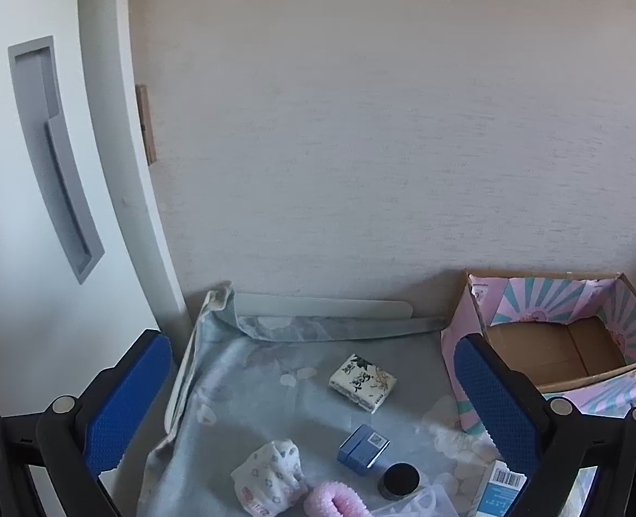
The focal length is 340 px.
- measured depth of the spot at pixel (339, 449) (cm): 31.3
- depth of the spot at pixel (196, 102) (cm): 31.7
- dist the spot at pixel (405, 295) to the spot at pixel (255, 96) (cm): 31.9
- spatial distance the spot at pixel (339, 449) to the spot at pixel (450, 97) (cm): 37.6
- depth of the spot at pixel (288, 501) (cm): 27.6
